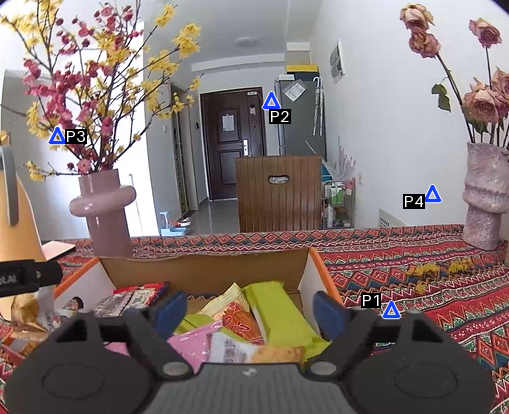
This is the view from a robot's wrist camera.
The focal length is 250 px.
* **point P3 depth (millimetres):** 332
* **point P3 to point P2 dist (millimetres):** 4333
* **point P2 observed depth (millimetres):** 4228
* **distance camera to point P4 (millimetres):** 847
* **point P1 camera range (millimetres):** 274
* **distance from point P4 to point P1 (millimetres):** 818
